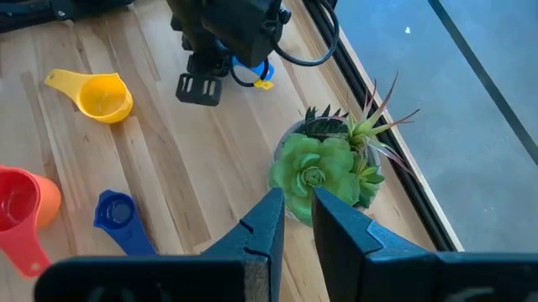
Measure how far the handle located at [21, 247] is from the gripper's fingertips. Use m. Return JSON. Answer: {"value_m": 0.402}
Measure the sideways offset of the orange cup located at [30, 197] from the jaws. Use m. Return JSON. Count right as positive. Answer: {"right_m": -0.352}
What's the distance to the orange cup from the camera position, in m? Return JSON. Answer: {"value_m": 0.376}
